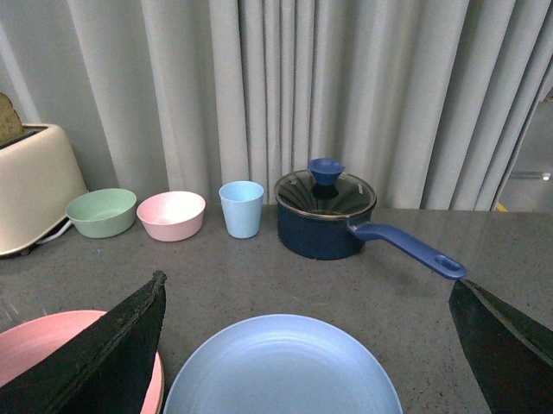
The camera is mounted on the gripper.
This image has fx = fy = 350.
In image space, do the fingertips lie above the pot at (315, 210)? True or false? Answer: False
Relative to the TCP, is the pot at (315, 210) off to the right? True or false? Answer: True
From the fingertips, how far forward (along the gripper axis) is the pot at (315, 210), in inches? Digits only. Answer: 15.4
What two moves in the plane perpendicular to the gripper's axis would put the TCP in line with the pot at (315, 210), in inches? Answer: right 2.0 / down 7.9
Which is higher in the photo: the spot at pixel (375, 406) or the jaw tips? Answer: The jaw tips
